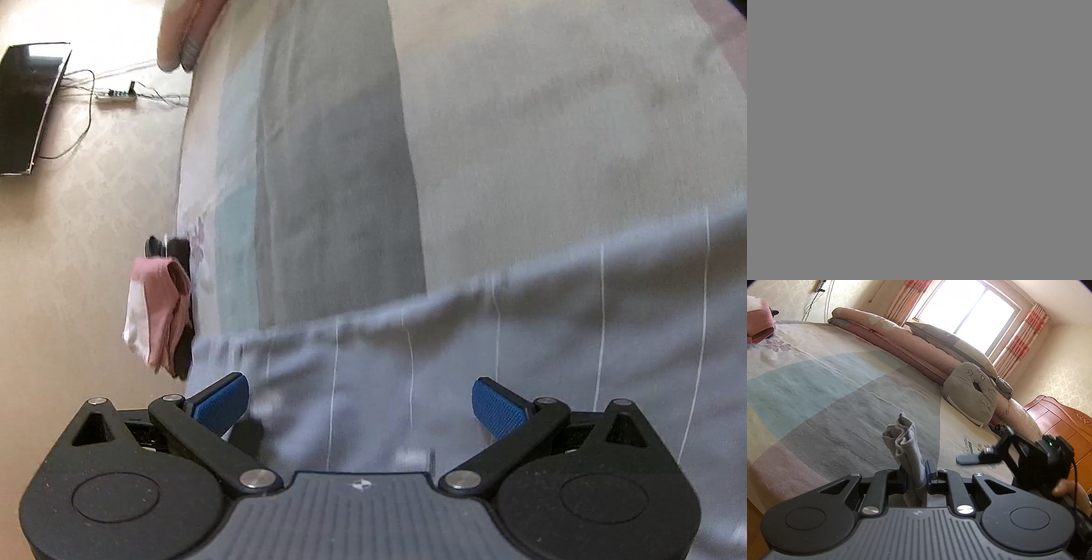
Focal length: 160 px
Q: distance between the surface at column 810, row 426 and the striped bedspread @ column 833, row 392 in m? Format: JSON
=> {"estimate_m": 0.118}
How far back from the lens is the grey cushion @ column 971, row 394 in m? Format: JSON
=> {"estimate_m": 0.726}
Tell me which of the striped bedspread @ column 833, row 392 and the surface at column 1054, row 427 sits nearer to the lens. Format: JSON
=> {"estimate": "striped bedspread @ column 833, row 392"}
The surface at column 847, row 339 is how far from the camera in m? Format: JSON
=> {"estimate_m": 0.679}
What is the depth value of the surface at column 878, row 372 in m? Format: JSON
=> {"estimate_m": 0.533}
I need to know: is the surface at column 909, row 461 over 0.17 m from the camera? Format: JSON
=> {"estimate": false}
